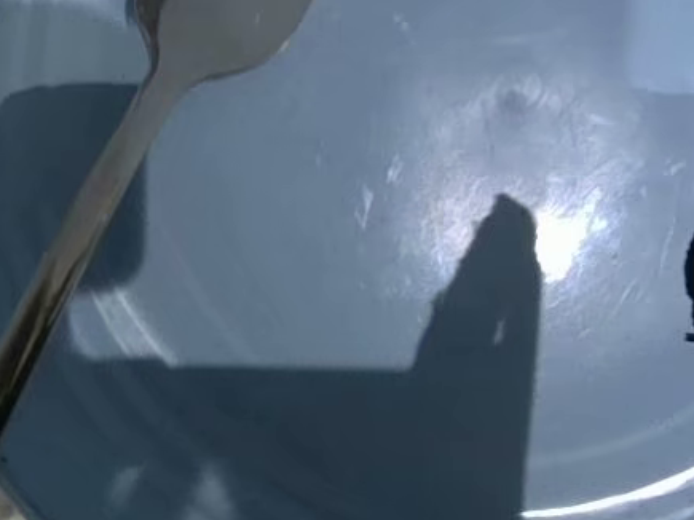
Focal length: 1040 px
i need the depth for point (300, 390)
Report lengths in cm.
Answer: approximately 16.9 cm
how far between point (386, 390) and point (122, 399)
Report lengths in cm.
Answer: approximately 4.3 cm
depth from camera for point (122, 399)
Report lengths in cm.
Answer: approximately 16.2 cm
